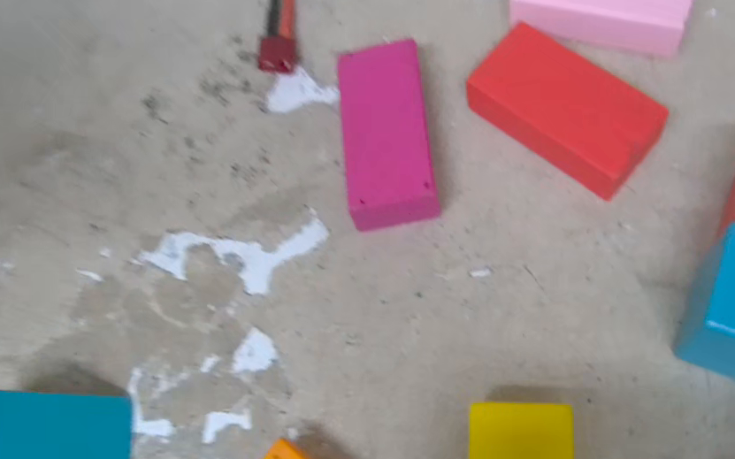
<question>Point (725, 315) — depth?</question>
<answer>14.1 cm</answer>
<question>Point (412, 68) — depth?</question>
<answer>21.4 cm</answer>
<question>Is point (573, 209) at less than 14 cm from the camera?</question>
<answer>No</answer>
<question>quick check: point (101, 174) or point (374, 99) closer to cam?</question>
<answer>Point (374, 99)</answer>
